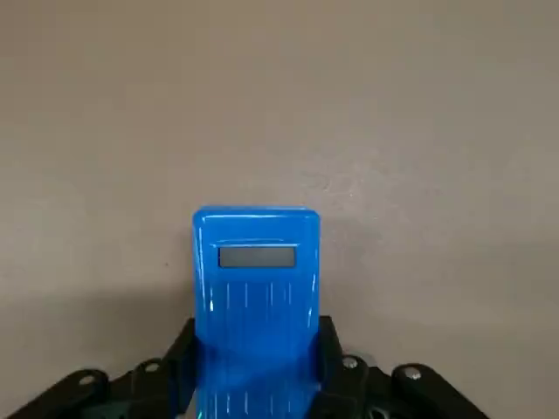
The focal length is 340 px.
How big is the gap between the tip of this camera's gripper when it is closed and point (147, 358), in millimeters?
67

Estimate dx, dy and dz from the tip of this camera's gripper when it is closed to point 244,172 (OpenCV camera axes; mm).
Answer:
(-12, -76, 31)

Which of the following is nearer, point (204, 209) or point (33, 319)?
point (204, 209)

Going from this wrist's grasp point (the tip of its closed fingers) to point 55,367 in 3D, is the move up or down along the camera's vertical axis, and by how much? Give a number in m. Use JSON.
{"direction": "down", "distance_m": 0.026}

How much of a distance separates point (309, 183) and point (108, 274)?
118mm

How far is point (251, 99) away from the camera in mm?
193

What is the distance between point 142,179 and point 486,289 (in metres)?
0.20

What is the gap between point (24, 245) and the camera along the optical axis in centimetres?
17.9

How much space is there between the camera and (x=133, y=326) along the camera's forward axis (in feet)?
0.58

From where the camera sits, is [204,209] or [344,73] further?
[344,73]

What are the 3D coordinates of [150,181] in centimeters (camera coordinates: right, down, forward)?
(-7.1, -1.6, 18.5)

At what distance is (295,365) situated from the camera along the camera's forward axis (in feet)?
0.43

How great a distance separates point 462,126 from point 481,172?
0.095 ft

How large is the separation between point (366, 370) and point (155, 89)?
17.8cm

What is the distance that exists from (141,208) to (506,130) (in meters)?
0.21

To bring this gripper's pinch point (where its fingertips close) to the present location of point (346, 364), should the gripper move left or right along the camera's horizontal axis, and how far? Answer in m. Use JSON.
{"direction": "right", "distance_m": 0.029}

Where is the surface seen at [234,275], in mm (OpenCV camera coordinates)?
(-17, 24, 128)

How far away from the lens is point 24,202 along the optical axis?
18.2 centimetres

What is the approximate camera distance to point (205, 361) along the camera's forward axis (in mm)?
129

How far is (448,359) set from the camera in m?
0.18

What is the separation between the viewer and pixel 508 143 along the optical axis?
7.64 inches

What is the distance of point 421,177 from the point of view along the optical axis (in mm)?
189

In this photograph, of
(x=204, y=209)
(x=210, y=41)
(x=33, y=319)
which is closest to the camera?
(x=204, y=209)

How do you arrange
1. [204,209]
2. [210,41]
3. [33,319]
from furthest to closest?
1. [210,41]
2. [33,319]
3. [204,209]

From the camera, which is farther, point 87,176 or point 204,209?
point 87,176

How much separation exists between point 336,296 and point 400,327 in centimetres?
3.8

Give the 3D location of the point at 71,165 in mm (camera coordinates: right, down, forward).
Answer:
(-116, -25, 185)
